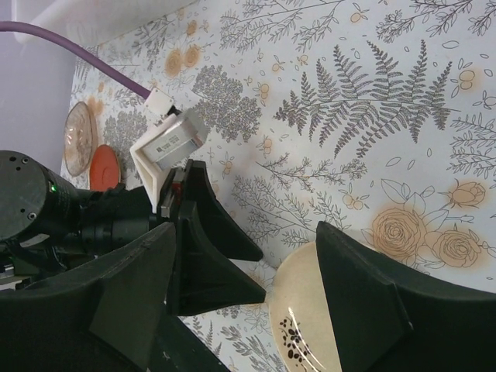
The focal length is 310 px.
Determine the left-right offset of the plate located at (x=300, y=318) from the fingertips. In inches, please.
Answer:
right 2.1
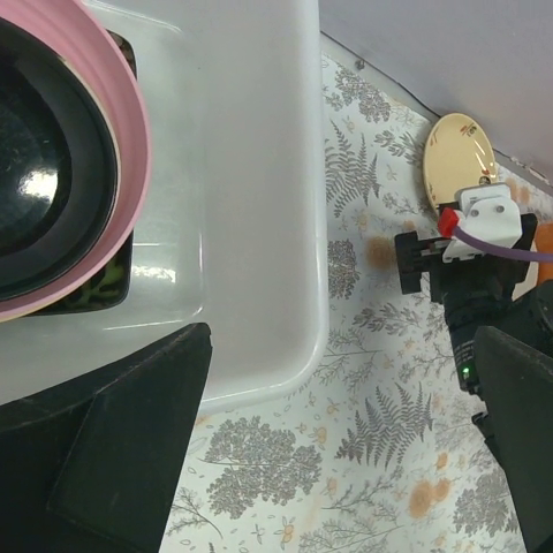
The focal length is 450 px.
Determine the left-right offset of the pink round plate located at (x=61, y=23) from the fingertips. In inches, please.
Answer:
left 6.2
